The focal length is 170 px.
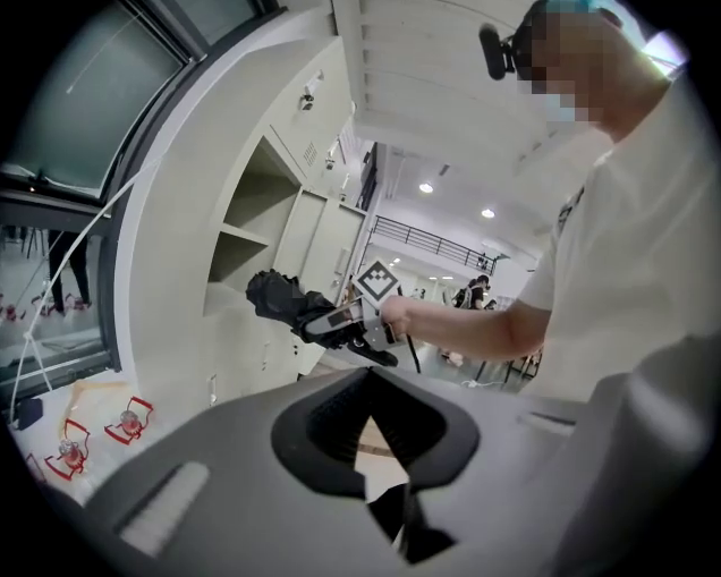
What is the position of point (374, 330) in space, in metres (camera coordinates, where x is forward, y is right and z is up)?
(0.302, 0.025, -0.076)

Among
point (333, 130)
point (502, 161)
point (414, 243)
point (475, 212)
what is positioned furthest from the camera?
point (414, 243)

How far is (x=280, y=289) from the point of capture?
0.313m

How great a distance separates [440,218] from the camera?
6.276m

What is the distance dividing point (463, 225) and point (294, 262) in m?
7.322

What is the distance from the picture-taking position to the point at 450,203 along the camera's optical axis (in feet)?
17.669

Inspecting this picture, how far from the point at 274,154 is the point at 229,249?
0.402 metres

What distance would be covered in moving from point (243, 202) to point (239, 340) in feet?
1.665

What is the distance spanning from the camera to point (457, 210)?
5.573 metres

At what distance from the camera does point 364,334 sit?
31.0 centimetres

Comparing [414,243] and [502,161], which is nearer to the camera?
[502,161]

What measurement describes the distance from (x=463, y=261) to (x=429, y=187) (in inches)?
134.33

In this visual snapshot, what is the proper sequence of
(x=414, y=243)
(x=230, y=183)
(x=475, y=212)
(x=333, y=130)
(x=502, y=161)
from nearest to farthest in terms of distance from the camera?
1. (x=230, y=183)
2. (x=333, y=130)
3. (x=502, y=161)
4. (x=475, y=212)
5. (x=414, y=243)

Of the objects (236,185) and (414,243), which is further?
(414,243)

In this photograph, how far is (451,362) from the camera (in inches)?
92.27

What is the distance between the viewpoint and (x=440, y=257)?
6.595 m

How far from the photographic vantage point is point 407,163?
4.394m

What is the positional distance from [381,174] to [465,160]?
180.25 inches

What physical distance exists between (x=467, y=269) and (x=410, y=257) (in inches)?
98.82

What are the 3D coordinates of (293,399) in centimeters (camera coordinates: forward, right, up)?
(6.5, -2.9, -4.9)

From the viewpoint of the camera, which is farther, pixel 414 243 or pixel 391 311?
pixel 414 243

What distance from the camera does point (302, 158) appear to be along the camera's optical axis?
0.436 m

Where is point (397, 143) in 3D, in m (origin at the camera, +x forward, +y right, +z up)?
(1.487, 0.394, 1.562)
